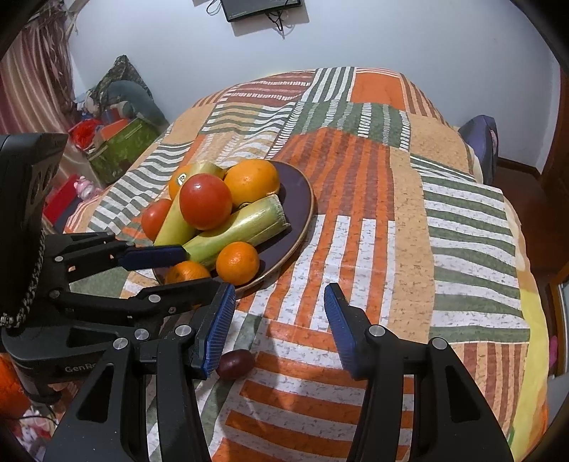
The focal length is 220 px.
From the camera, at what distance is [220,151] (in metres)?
0.367

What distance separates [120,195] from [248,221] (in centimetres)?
34.0

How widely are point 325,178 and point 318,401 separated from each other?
22.4 centimetres

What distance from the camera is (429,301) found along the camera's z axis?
130 millimetres

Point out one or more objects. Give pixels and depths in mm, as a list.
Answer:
- small dark red fruit (235, 359): 127 mm

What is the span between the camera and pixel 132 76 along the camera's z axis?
3.264 ft

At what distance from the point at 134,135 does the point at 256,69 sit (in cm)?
94.0

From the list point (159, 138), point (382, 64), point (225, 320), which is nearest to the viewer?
point (225, 320)

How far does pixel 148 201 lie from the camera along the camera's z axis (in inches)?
13.65

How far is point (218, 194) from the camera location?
0.169m

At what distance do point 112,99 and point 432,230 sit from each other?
6.032 feet

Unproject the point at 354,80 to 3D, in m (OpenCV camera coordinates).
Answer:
(0.182, -0.375, 0.409)

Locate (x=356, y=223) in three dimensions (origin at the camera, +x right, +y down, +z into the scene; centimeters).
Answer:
(7.1, -1.1, 19.4)

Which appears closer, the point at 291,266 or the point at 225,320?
the point at 225,320

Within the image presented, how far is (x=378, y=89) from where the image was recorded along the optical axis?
36.8 cm

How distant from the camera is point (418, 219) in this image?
0.178 meters

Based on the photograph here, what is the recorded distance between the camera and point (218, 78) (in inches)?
42.01

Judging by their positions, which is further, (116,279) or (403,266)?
(116,279)
